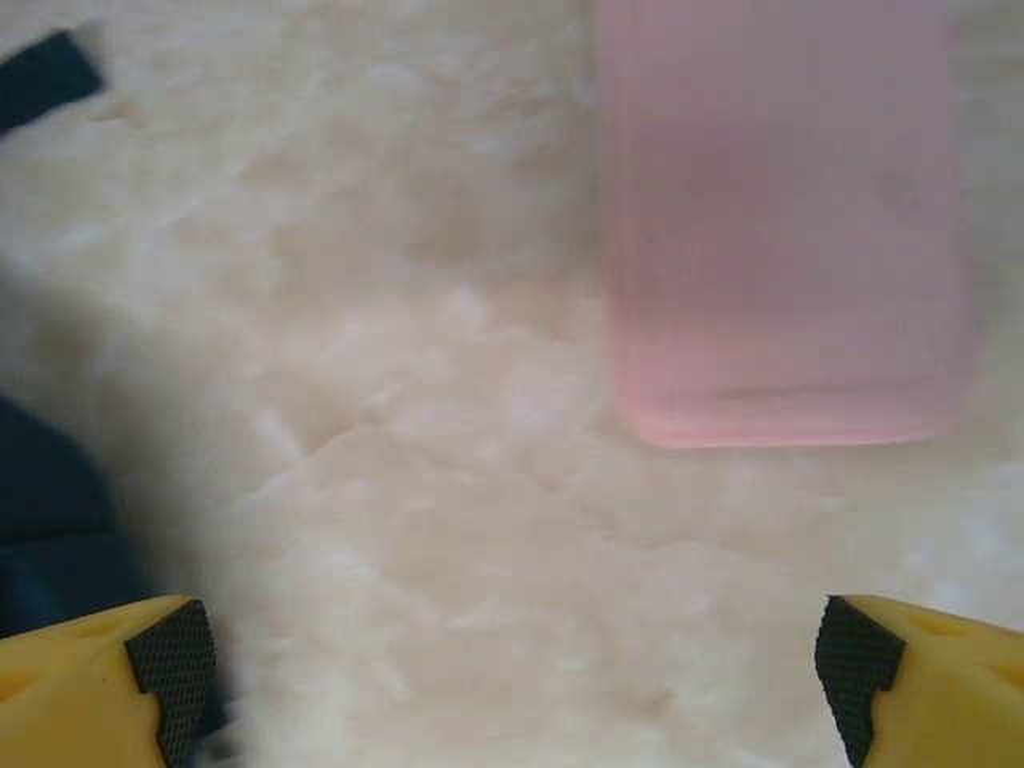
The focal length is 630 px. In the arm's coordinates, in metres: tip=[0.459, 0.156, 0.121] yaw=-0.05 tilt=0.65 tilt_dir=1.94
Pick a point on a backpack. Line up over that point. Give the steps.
Backpack: at (48, 530)
Going straight down, the gripper lands at: (616, 547)
Gap right in the image ≈ -0.163 m
Gap up in the image ≈ 0.006 m
Image right, in the arm's axes = (cos(yaw), sin(yaw)) = (cos(-0.05), sin(-0.05)) = (0.999, -0.050)
Image up, in the arm's axes = (-sin(yaw), cos(yaw)) = (0.050, 0.999)
Move = gap right × image right + gap up × image up = -0.163 × (0.999, -0.050) + 0.006 × (0.050, 0.999) = (-0.163, 0.014) m
Goal = tip + move = (0.459, 0.156) + (-0.163, 0.014) = (0.296, 0.170) m
Distance to move = √((-0.163)² + 0.014²) = 0.164 m
Lined up before moving (within 0.02 m)? 0.164 ≥ 0.02, so no
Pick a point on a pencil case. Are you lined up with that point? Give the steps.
Pencil case: at (784, 224)
Going straight down, the gripper lands at: (616, 547)
Gap right in the image ≈ 0.055 m
Gap up in the image ≈ 0.099 m
Image right, in the arm's axes = (cos(yaw), sin(yaw)) = (cos(-0.05), sin(-0.05)) = (0.999, -0.050)
Image up, in the arm's axes = (-sin(yaw), cos(yaw)) = (0.050, 0.999)
Move = gap right × image right + gap up × image up = 0.055 × (0.999, -0.050) + 0.099 × (0.050, 0.999) = (0.060, 0.096) m
Goal = tip + move = (0.459, 0.156) + (0.060, 0.096) = (0.519, 0.252) m
Distance to move = √(0.060² + 0.096²) = 0.113 m
Lined up (within 0.02 m)? 0.113 ≥ 0.02, so no
